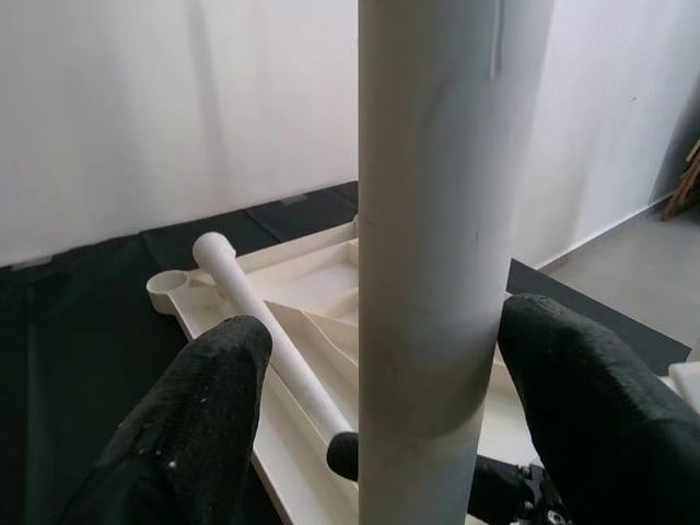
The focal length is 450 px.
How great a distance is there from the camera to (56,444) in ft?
1.372

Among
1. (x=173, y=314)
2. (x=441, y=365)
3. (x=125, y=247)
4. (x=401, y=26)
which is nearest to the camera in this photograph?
(x=401, y=26)

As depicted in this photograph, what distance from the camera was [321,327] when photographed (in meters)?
0.489

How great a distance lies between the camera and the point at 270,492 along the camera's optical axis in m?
0.335

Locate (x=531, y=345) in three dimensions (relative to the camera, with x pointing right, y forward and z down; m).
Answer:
(0.034, 0.083, 0.015)

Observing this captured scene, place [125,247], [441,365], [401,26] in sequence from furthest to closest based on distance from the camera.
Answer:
[125,247], [441,365], [401,26]

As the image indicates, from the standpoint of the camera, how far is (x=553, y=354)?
77mm

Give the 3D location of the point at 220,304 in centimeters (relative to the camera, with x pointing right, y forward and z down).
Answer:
(-15.6, 53.7, 4.8)

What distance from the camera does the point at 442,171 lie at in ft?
0.233

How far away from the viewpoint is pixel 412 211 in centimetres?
7.5

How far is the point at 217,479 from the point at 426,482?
0.051 metres

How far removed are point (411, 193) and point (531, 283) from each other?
1.805 feet

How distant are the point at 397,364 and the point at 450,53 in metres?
0.056

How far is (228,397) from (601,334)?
0.064 m

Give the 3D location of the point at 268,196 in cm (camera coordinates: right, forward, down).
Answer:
(-16.3, 89.4, -13.7)

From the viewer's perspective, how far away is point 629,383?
6.4 cm

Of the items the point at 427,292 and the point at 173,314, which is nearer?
the point at 427,292

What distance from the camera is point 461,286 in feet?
0.261

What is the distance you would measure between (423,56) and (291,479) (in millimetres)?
344

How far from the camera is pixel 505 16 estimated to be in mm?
63

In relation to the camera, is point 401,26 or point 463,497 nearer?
point 401,26

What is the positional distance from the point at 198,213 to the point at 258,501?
59.4cm
